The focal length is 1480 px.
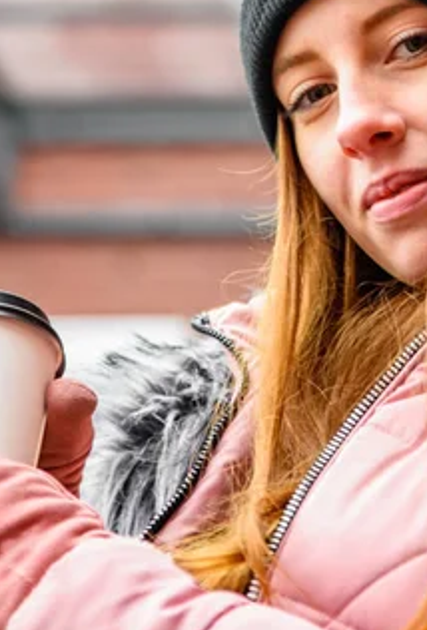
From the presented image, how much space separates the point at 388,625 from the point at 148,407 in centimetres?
46

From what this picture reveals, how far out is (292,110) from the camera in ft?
4.69

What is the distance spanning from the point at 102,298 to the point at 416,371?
588 centimetres

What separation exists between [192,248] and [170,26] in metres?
1.13

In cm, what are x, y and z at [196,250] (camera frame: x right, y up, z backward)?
(-8, 30, -695)

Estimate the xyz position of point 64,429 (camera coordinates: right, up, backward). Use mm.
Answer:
(-122, -94, -1214)

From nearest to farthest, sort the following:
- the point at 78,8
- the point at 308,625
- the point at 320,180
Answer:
the point at 308,625 → the point at 320,180 → the point at 78,8

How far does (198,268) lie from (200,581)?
5796 millimetres

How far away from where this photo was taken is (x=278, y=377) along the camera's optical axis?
1.31 metres

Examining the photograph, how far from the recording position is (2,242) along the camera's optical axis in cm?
711

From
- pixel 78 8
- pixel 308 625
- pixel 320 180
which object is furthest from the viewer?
pixel 78 8

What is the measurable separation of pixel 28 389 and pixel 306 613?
272mm

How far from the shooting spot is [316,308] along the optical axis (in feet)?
4.65

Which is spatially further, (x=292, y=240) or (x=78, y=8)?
(x=78, y=8)

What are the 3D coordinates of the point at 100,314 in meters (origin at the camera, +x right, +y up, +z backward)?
(-0.54, 0.00, -7.02)

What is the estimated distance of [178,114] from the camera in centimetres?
701

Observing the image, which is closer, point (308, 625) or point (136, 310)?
point (308, 625)

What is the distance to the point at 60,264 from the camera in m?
7.02

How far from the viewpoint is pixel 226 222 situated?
683 centimetres

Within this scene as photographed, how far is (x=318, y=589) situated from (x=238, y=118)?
5.94 m

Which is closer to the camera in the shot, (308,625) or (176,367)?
(308,625)

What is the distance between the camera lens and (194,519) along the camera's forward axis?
1.26 metres

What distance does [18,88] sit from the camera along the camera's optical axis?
22.7ft
